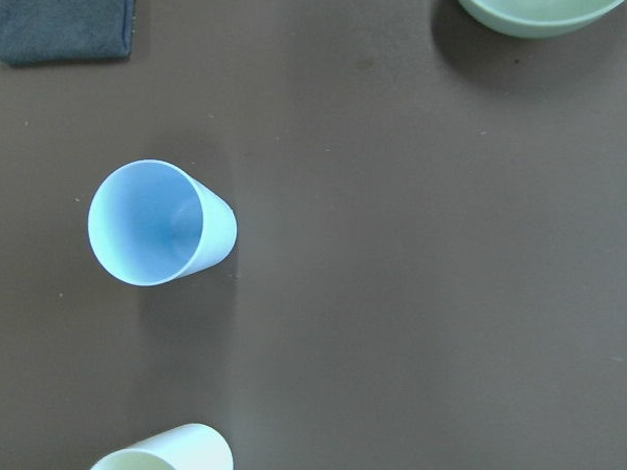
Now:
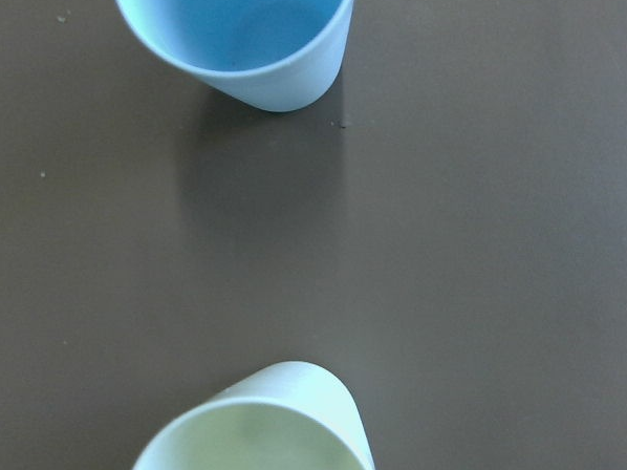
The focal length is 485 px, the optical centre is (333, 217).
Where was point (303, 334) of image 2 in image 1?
[205, 406]
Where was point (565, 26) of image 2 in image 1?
[371, 223]
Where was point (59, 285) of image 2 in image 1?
[65, 364]
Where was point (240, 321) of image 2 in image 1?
[168, 395]
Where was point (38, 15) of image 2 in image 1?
[64, 196]
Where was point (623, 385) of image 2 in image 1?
[393, 453]
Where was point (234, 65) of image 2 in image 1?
[174, 236]
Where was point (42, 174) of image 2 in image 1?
[60, 295]
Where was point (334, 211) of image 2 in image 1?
[228, 330]
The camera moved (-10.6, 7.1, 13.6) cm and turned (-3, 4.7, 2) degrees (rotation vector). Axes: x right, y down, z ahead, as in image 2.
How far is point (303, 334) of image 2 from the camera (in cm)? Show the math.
Same point in image 1: (205, 406)
Lens distortion: small
Without the rotation = (205, 406) rotated by (3, -4.7, -2) degrees = (171, 387)
Shift in x = 171 - 303 = -132 px
Pixels from centre = 171 - 333 = -162 px
Depth = (focal length × move right - pixels from centre × move ahead) / shift = (485 × (-10.6) - (-162) × 13.6) / (-132) = (-5141 - (-2203.2)) / (-132) = -2937.8 / (-132) = 22.3 cm
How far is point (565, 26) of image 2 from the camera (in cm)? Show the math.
Same point in image 1: (371, 223)
Lens distortion: small
Without the rotation = (371, 223) rotated by (3, -4.7, -2) degrees = (331, 197)
Shift in x = 331 - 565 = -234 px
Pixels from centre = 331 - 333 = -2 px
Depth = (focal length × move right - pixels from centre × move ahead) / shift = (485 × (-10.6) - (-2) × 13.6) / (-234) = (-5141 - (-27.2)) / (-234) = -5113.8 / (-234) = 21.9 cm
